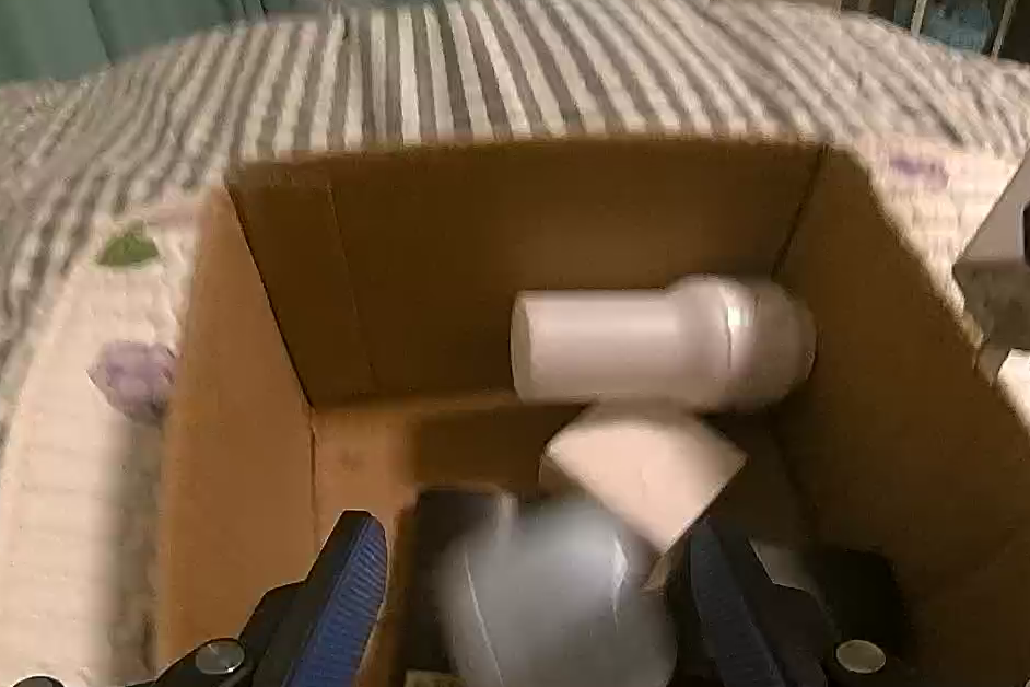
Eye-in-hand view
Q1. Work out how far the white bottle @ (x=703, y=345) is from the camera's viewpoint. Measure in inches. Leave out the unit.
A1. 7.7

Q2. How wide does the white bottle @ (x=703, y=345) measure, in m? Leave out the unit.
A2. 0.034

